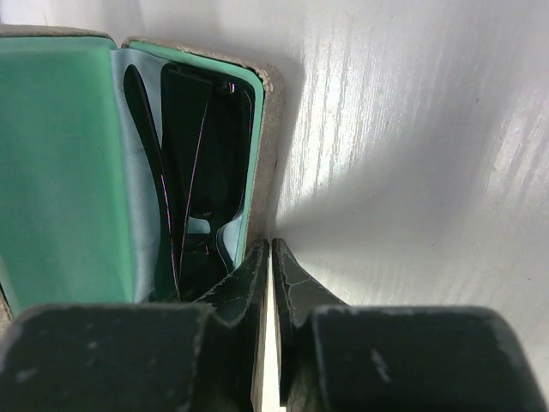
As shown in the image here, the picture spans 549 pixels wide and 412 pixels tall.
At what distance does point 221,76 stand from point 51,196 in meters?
0.078

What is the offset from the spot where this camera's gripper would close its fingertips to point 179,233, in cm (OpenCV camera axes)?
(-4.1, -0.5, 0.1)

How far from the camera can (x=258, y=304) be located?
8.0 centimetres

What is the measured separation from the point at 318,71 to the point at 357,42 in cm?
1.5

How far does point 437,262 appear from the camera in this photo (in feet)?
0.391

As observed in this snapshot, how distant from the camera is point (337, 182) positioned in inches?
4.93

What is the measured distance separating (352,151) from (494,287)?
0.220 feet

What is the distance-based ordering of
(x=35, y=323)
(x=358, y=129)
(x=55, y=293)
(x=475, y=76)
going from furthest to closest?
(x=55, y=293), (x=358, y=129), (x=475, y=76), (x=35, y=323)

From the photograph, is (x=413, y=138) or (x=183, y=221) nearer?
(x=413, y=138)

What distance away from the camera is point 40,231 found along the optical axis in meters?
0.124

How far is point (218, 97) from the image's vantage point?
0.377 ft

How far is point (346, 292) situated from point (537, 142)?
86mm

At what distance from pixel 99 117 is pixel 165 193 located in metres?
0.039

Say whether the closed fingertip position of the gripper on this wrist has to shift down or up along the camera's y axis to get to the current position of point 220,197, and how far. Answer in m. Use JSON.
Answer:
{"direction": "up", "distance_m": 0.021}

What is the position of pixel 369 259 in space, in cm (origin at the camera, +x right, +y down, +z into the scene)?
(3.7, 2.1, 13.2)

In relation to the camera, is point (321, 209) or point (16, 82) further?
point (321, 209)

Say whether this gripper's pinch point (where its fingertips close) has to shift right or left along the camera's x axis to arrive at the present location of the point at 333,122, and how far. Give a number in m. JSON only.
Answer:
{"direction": "right", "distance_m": 0.022}

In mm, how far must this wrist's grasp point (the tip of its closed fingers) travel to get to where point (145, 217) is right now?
60

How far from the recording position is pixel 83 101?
122mm

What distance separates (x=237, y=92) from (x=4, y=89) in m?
0.069

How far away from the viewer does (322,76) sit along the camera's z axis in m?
0.112

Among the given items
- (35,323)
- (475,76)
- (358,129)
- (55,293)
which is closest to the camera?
(35,323)

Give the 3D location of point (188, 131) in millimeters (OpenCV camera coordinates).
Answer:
(-32, -28, 125)

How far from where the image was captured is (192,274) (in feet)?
0.526

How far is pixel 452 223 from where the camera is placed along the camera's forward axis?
0.366ft

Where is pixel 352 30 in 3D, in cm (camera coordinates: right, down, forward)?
(2.4, -5.5, 10.3)

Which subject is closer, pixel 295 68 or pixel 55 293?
pixel 295 68
